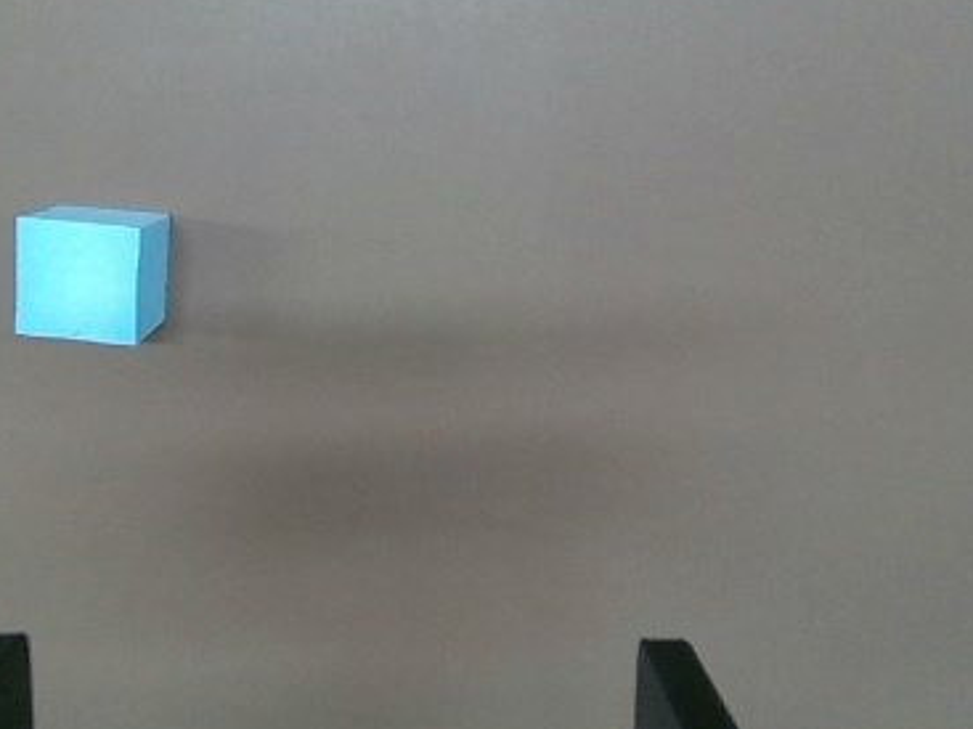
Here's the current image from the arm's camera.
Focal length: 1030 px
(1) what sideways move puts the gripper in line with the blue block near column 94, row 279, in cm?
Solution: 14.2 cm left, roughly.
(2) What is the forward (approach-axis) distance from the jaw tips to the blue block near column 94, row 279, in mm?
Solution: Estimated 343 mm.
